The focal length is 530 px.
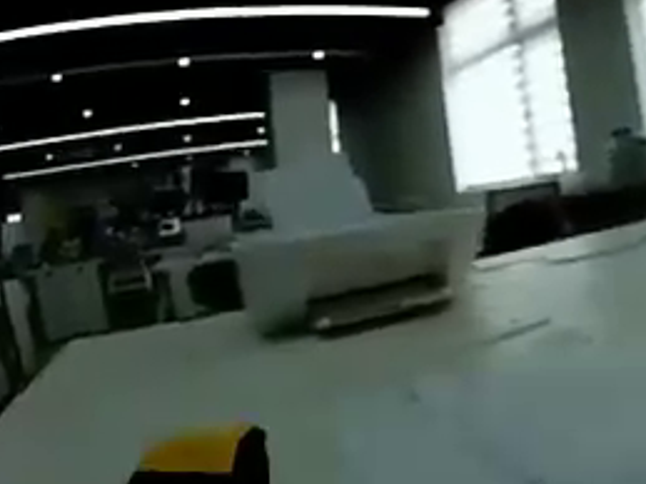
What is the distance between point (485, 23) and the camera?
4.087m

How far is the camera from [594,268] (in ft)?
2.890

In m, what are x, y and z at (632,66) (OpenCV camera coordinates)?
(1.779, -1.059, 2.597)

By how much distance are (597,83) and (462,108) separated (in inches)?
68.98

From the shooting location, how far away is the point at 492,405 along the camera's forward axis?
416mm

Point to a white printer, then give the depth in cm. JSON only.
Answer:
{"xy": [345, 273], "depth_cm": 89.0}

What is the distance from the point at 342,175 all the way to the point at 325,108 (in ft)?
16.807

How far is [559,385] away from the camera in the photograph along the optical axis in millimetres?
418

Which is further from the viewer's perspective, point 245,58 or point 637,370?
point 245,58

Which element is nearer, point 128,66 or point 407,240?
point 407,240

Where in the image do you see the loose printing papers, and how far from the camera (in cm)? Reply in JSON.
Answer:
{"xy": [599, 467], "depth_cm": 27.3}

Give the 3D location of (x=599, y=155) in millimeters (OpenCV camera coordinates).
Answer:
(1757, -553, 3005)

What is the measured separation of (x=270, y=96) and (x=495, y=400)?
5.850 meters

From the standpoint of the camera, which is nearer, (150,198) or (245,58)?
(245,58)

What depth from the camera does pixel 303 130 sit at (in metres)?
5.992

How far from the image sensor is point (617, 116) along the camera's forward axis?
280.0 centimetres

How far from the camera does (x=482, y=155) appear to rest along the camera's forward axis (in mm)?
4390

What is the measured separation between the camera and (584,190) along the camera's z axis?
2.524 m

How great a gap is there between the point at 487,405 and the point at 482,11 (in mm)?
4401
